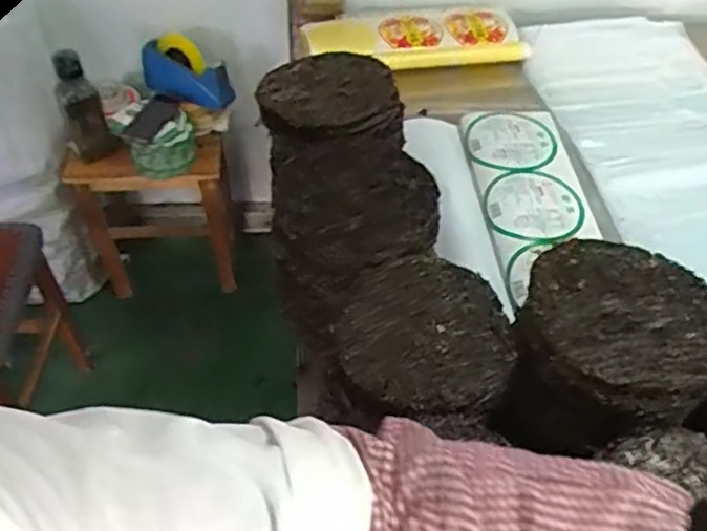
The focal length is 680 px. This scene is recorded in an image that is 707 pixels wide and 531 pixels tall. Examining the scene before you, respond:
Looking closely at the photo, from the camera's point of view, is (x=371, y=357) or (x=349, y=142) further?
(x=349, y=142)

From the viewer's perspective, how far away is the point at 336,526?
0.293 metres

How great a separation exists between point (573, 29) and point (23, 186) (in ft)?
4.310

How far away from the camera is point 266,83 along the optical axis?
1014mm

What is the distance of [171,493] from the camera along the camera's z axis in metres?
0.253

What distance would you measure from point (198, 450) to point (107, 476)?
0.044 metres

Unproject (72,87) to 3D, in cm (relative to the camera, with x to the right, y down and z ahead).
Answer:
(-59.2, -37.5, 144.4)

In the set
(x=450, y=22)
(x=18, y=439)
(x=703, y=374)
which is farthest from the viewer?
(x=450, y=22)

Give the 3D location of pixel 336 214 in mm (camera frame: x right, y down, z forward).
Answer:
(-21, -60, 813)

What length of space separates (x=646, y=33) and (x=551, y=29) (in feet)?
0.704

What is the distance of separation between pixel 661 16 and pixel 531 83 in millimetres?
444

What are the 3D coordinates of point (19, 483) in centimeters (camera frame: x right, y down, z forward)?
(-10.6, 6.9, 21.8)

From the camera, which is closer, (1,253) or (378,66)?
(378,66)

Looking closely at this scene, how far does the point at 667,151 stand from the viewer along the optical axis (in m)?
1.279

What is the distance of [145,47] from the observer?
156.2 centimetres

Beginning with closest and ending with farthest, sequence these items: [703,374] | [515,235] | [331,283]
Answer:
[703,374] < [331,283] < [515,235]

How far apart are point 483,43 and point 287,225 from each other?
875 mm

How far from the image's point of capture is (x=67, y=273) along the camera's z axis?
68.73 inches

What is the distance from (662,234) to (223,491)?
108.1 centimetres

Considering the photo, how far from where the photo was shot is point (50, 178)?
1.552 metres

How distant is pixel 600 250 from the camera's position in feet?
2.601

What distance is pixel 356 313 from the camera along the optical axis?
0.738 metres

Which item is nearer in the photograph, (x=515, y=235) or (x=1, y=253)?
(x=515, y=235)
